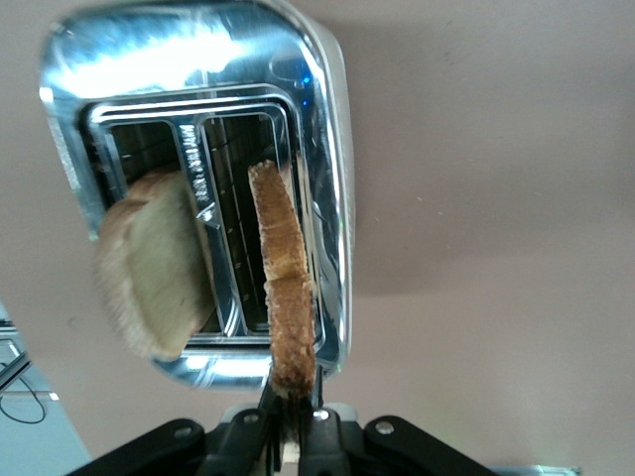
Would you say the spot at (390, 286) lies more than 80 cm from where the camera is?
no

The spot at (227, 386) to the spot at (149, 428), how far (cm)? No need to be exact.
43

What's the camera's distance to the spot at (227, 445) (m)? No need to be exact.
0.10

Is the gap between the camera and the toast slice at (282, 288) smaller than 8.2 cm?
no

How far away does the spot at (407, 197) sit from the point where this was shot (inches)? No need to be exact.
15

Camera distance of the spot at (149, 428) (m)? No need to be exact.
0.60

